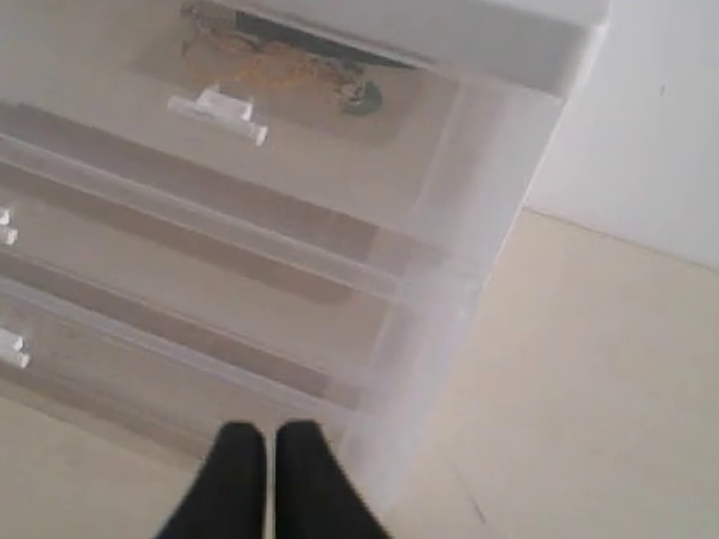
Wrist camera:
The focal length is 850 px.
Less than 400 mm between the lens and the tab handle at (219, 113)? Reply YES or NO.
YES

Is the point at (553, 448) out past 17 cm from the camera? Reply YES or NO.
YES

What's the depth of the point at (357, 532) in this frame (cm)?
8.7 cm

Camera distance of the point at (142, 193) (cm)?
27.8 cm

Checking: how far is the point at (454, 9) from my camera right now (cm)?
20.4 cm

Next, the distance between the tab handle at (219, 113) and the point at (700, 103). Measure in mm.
300 mm

